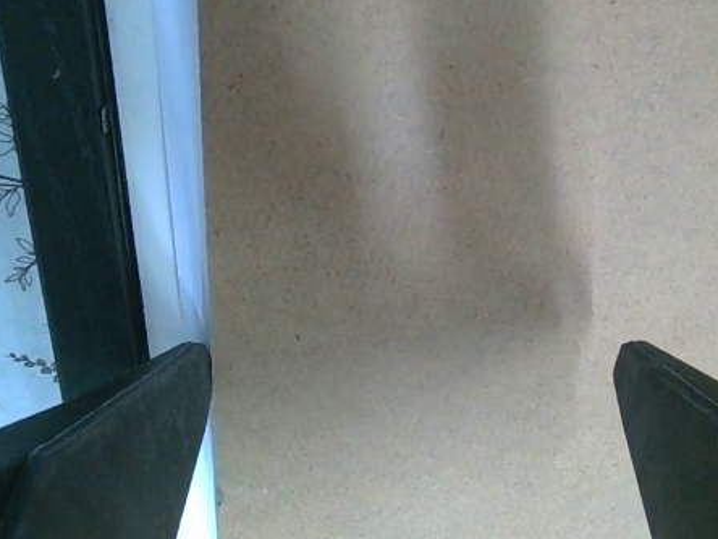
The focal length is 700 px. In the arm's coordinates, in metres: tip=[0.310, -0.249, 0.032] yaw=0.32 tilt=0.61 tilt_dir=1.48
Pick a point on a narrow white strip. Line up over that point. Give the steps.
Narrow white strip: pixel (157, 109)
Going straight down, the gripper lands at: (400, 321)
Gap right in the picture ≈ -0.048 m
Gap up in the picture ≈ 0.051 m
Picture right, in the arm's axes = (cos(yaw), sin(yaw)) = (cos(0.32), sin(0.32)) = (0.949, 0.315)
Picture up, in the arm's axes = (-sin(yaw), cos(yaw)) = (-0.315, 0.949)
Move = gap right × picture right + gap up × picture up = -0.048 × (0.949, 0.315) + 0.051 × (-0.315, 0.949) = (-0.062, 0.033) m
New position = tip + move = (0.310, -0.249) + (-0.062, 0.033) = (0.248, -0.216) m
Distance to move = √((-0.062)² + 0.033²) = 0.070 m
Lined up before the move (within 0.02 m)? 0.070 ≥ 0.02, so no
